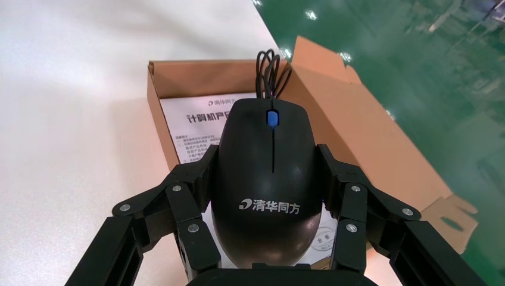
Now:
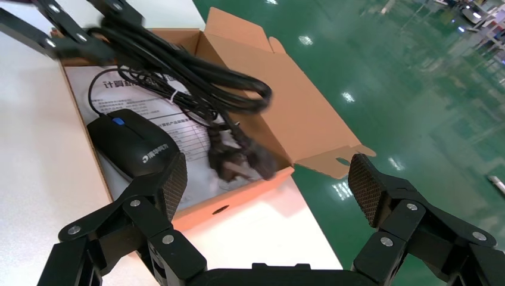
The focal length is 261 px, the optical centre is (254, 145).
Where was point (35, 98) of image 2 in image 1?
[123, 133]
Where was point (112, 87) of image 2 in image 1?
[195, 122]
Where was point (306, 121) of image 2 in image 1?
[396, 165]
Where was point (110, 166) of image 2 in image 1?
hidden
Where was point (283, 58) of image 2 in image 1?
[359, 88]
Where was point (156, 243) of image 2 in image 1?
on the gripper
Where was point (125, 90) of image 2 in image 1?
[208, 125]
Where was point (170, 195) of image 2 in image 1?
on the gripper
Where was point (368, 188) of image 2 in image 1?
on the gripper
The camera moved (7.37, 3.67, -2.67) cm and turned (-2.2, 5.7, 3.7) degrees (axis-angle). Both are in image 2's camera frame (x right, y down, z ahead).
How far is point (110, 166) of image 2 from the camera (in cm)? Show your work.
In image 1: hidden, so can't triangulate
Depth by eye ≈ 26.2 cm
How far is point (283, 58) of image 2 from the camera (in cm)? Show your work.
In image 1: (359, 88)
Lens distortion: small
Without the rotation = (359, 88) rotated by (2.2, -5.7, -3.7) degrees = (327, 74)
Shift in x = 327 - 283 = 44 px
Pixels from centre = 327 - 254 = 73 px
Depth = (focal length · move right - pixels from centre · move ahead) / shift = (261 · 7.37 - 73 · (-2.67)) / 44 = (1923.57 - (-194.91)) / 44 = 2118.48 / 44 = 48.1 cm
